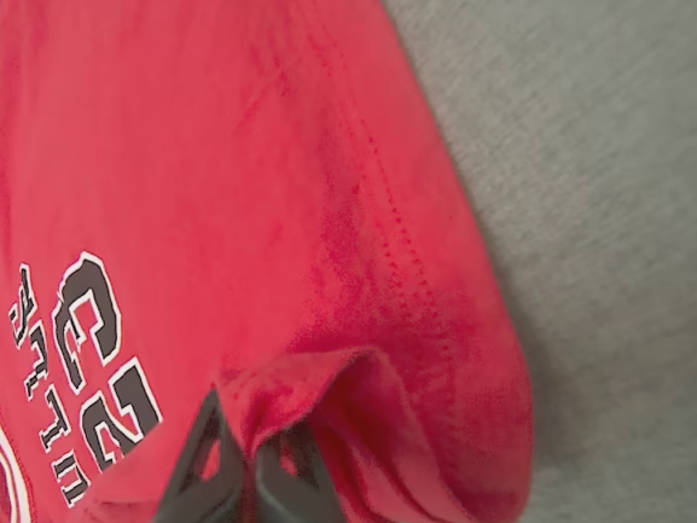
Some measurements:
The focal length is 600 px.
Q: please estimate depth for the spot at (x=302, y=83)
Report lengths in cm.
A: About 12.6 cm
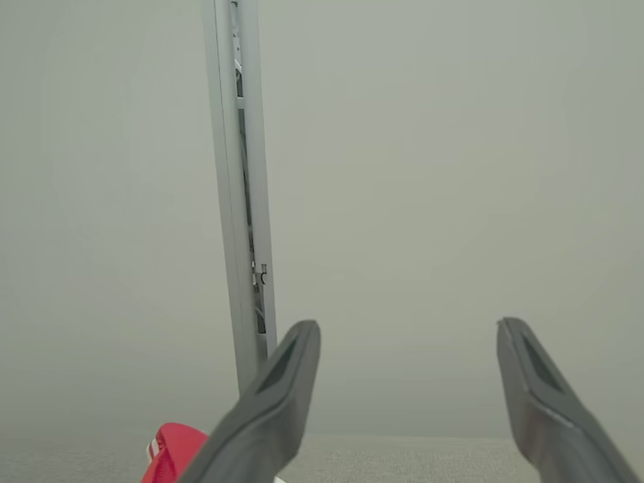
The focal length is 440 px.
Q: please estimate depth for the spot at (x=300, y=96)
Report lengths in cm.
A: About 64.0 cm
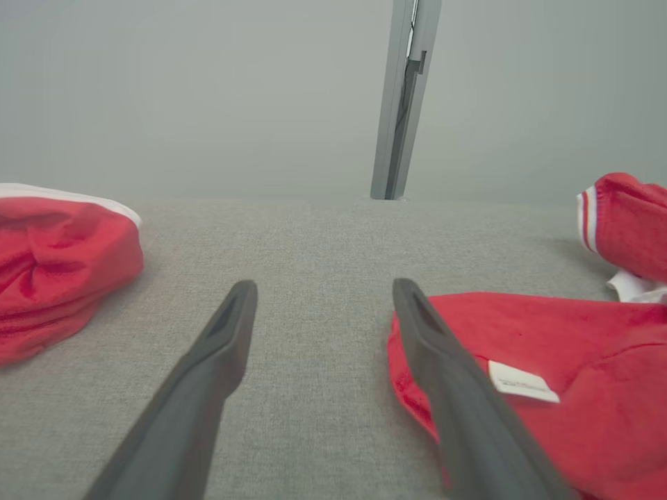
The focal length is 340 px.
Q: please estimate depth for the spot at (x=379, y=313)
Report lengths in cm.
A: About 22.3 cm
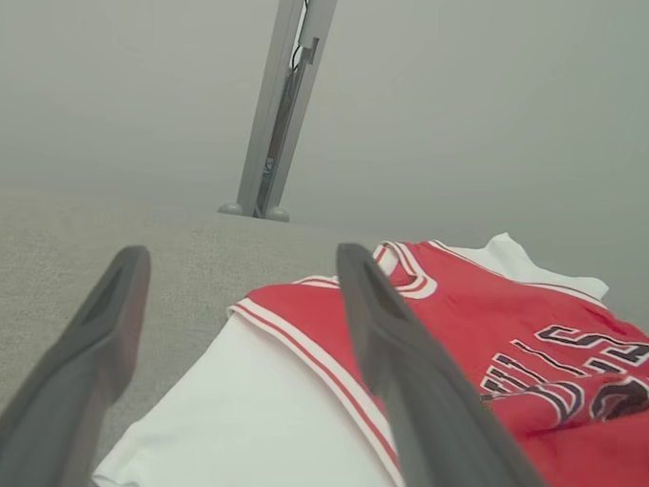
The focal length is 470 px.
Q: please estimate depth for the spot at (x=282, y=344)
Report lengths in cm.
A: About 27.5 cm
